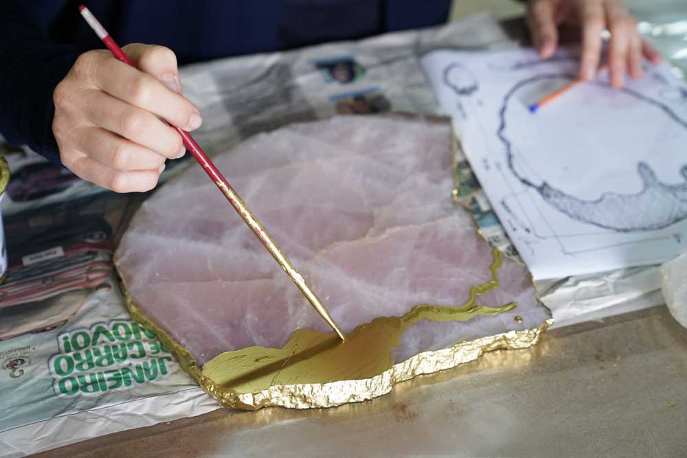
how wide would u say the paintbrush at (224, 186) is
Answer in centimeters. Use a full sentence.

Measured across, the paintbrush at (224, 186) comes to 0.5 centimeters.

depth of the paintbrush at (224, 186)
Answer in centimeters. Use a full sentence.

The paintbrush at (224, 186) sits 47.9 centimeters from the camera.

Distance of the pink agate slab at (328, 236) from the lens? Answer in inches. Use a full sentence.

The distance from the camera to the pink agate slab at (328, 236) is 22.3 inches.

